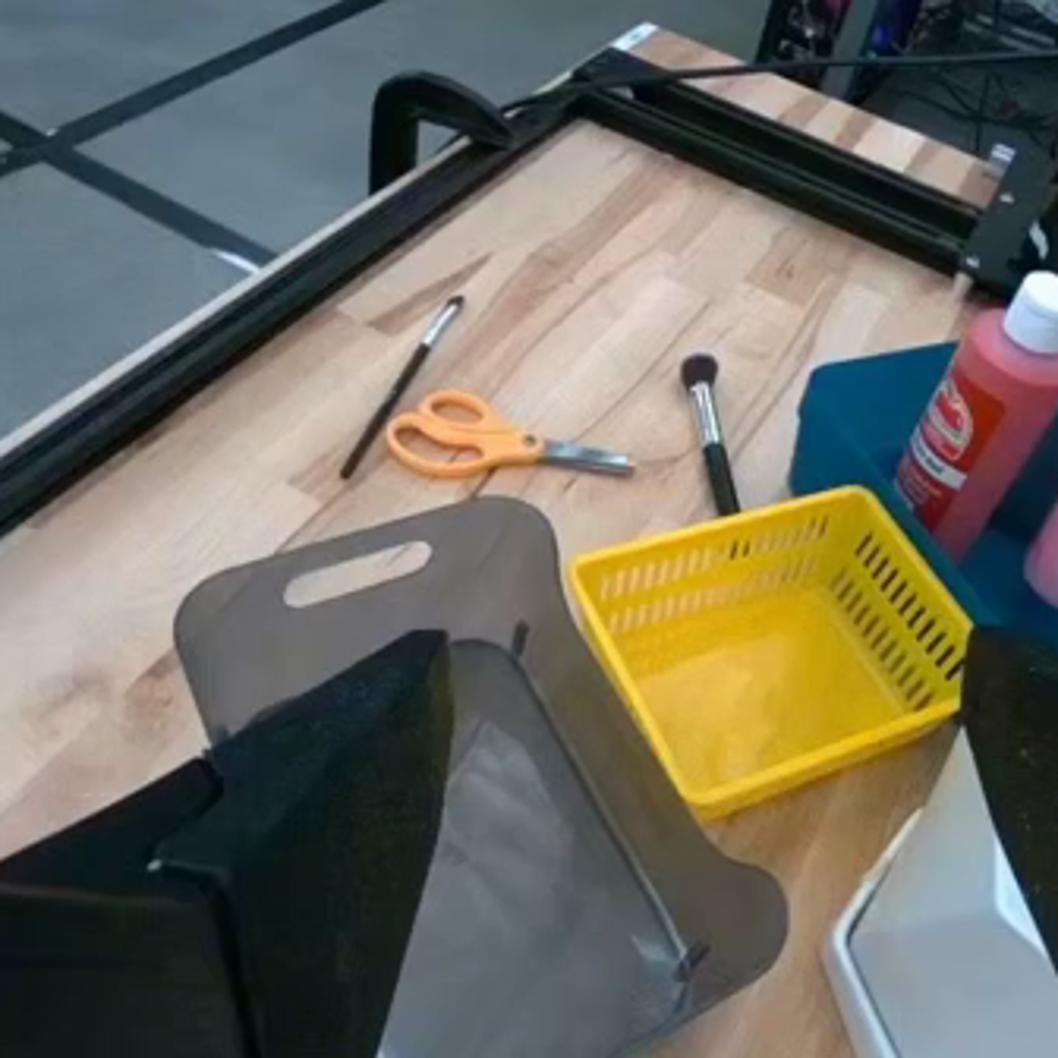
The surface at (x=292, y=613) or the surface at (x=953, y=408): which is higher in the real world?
The surface at (x=953, y=408)
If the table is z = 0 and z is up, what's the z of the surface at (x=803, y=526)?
4.4 cm
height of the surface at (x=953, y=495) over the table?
6.6 cm
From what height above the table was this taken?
37.7 cm
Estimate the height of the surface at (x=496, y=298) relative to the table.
0.0 cm
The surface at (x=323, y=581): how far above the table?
6.2 cm
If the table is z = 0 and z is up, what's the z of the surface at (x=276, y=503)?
0.0 cm
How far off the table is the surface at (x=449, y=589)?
3.7 cm
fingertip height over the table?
28.6 cm
